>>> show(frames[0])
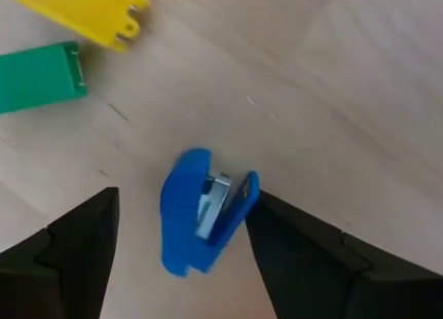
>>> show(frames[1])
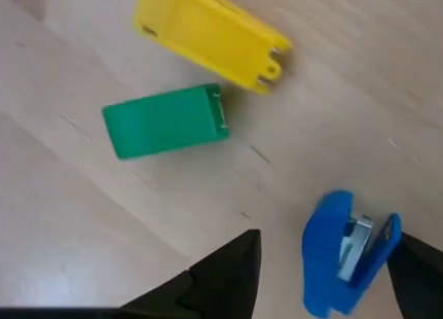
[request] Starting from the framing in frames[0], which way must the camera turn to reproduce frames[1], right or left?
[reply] left
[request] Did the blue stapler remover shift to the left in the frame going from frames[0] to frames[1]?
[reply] no
